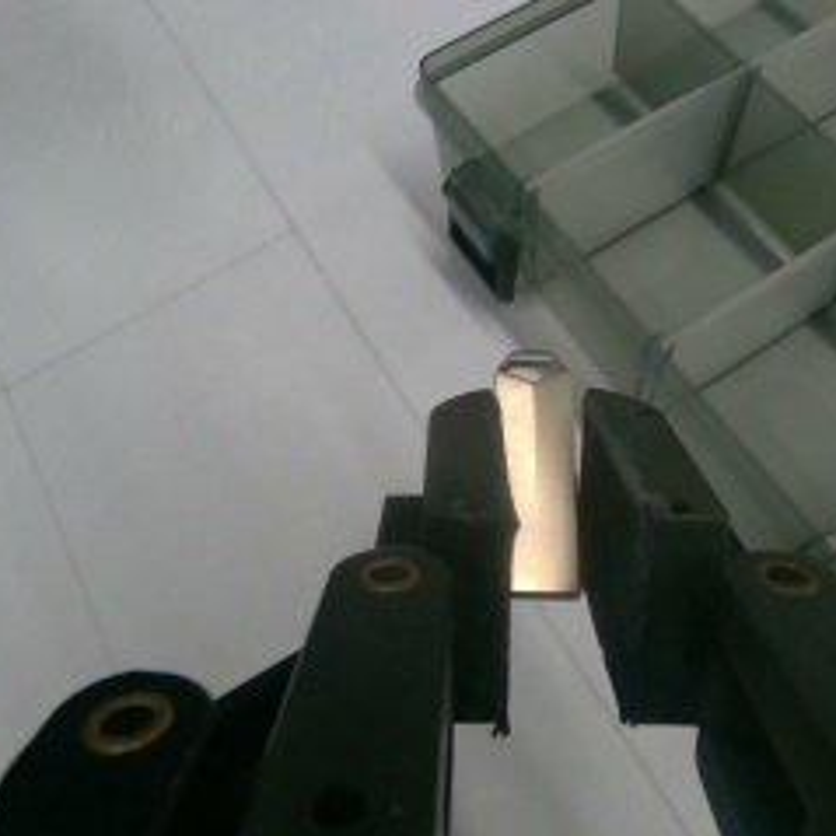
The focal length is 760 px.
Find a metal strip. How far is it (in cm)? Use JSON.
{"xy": [536, 473], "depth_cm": 9.2}
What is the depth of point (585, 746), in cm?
16.4
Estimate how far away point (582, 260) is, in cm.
16.2
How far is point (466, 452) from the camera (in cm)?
8.7
